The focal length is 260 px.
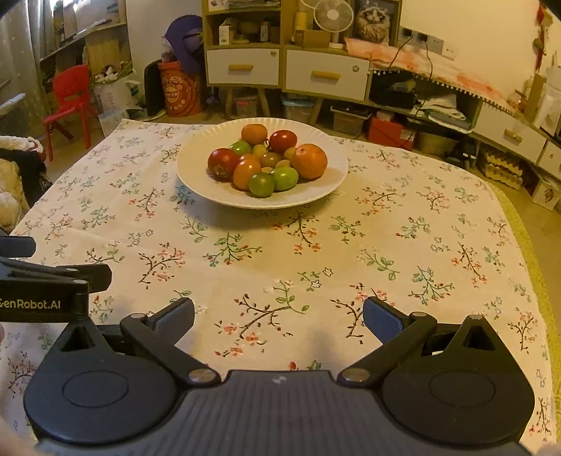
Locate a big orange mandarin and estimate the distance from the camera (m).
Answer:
[309,160], 0.285 m

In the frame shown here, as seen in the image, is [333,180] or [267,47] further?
[267,47]

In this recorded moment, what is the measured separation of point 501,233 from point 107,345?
0.430 meters

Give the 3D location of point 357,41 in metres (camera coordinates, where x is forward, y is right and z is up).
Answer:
(0.900, 0.361, 0.899)

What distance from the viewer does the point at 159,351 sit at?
0.210ft

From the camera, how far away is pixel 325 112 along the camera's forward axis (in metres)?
1.164

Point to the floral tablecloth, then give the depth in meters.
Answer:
(316, 253), 0.257 meters

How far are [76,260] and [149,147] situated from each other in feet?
0.820

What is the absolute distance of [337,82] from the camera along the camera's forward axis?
0.976m

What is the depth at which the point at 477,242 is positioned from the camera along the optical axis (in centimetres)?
26.2

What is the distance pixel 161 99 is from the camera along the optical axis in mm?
1280

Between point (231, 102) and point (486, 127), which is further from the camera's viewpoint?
point (231, 102)

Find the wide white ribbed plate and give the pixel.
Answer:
[196,175]

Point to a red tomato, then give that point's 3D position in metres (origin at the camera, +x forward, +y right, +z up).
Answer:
(223, 162), at (0.287, -0.064, 0.088)

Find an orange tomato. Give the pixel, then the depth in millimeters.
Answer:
(246,173), 285 millimeters

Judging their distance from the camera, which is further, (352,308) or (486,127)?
(486,127)

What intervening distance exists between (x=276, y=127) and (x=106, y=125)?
4.464ft

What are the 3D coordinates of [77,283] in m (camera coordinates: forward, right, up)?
(0.106, -0.105, -0.024)

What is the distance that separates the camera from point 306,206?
300 millimetres

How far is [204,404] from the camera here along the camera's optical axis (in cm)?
4.6

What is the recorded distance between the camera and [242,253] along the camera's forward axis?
0.253 meters

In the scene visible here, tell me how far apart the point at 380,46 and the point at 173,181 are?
112.9cm
